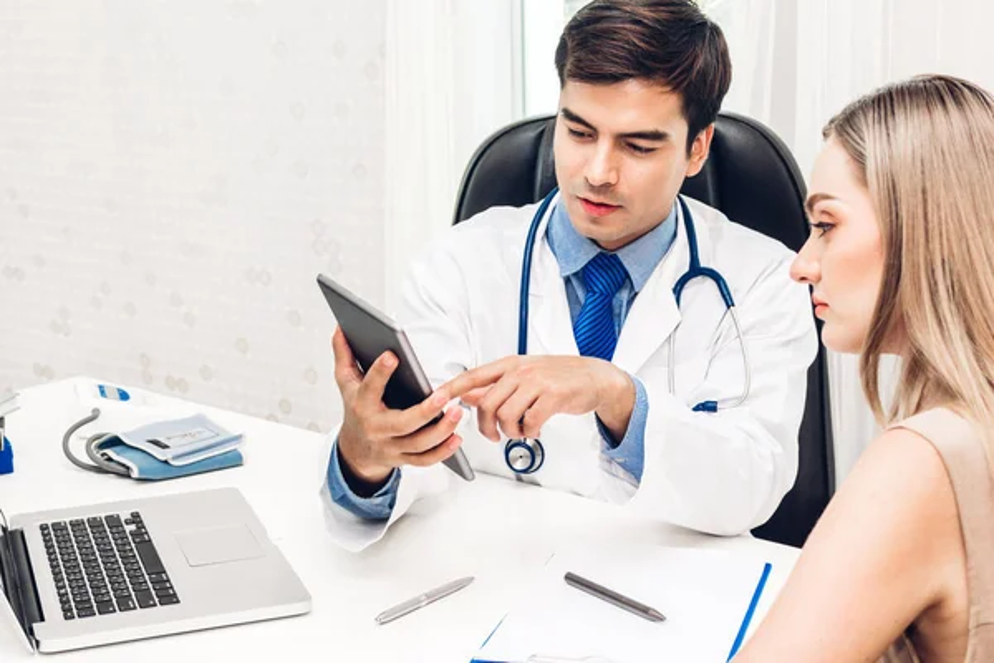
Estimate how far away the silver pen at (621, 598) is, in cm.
114.9
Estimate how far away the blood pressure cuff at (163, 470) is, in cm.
153.7
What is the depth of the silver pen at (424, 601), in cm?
116.4
